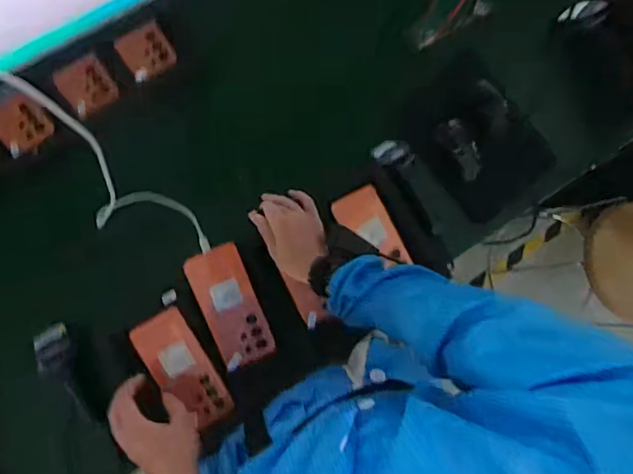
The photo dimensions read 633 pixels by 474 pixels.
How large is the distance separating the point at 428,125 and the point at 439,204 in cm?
14.4

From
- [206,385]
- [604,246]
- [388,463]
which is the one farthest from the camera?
[604,246]

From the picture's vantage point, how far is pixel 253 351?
72.9 cm

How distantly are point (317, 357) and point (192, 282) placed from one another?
0.210 meters

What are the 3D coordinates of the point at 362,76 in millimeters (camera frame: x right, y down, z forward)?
(78, -271, 849)

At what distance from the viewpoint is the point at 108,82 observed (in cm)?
83.9

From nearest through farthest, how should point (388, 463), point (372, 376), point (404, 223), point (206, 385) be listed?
point (388, 463) → point (372, 376) → point (206, 385) → point (404, 223)

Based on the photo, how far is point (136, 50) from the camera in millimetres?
844

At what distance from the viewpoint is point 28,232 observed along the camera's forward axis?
825 mm

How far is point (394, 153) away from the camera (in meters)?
0.814

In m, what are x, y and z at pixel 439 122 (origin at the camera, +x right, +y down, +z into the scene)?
(0.218, -0.203, 0.893)

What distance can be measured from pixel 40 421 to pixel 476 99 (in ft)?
3.012

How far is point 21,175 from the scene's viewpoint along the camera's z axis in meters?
0.813

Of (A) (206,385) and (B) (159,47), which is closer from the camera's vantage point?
(A) (206,385)

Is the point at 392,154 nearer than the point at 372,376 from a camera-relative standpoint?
No

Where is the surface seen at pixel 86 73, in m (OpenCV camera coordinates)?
(-0.379, -0.269, 0.830)

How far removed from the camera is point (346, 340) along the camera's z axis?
2.389ft

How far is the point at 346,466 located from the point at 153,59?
0.720 meters

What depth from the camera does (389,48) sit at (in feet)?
2.716

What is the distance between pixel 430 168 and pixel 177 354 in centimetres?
52.3

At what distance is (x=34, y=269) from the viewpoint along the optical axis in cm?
83.3

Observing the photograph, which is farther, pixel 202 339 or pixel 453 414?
pixel 202 339

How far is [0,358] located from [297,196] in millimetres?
558
